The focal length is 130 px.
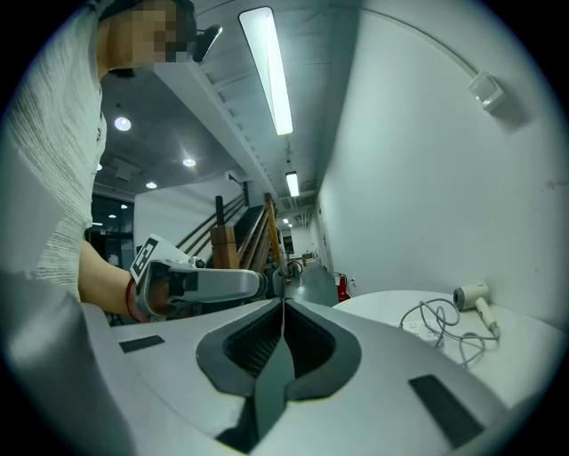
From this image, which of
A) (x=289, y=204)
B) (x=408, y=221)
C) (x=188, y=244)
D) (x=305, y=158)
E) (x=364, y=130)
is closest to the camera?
(x=408, y=221)

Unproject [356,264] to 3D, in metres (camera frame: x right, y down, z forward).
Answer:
(0.853, 0.410, 1.468)

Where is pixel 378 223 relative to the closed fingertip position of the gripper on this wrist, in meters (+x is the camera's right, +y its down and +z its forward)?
(0.715, -0.103, 0.788)

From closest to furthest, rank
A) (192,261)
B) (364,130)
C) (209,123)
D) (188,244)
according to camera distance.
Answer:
(192,261) → (364,130) → (209,123) → (188,244)

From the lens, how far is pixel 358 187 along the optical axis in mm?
1108

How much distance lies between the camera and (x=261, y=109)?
1.204 metres

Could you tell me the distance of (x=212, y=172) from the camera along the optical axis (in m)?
2.918

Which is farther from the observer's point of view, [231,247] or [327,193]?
[327,193]

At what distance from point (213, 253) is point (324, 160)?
2.103 metres

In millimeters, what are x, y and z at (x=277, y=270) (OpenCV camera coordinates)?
(-123, 713, 2354)

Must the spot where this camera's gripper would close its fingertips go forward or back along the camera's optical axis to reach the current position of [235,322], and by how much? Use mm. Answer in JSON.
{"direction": "back", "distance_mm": 41}

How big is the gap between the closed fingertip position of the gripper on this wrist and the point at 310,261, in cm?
440.3

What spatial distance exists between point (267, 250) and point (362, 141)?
83.99 inches

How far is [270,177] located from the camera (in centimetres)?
279.8

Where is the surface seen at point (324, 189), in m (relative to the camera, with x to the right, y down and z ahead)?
(0.774, -0.812, 2.515)

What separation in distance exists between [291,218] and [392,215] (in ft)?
12.112

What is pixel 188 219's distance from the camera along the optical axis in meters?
2.198

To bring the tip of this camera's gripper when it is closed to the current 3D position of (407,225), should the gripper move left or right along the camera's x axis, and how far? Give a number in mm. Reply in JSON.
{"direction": "right", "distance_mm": 673}

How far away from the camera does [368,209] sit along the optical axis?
1.007 meters

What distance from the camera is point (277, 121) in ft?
3.520

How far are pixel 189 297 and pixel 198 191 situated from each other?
3.148m

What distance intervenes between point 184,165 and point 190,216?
1.076 m

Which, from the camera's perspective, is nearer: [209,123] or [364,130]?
[364,130]

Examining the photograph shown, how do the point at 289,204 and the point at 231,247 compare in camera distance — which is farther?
the point at 289,204

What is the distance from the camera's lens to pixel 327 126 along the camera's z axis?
1.432m

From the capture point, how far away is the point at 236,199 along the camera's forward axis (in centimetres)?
401.3

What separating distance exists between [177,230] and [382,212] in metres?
2.709
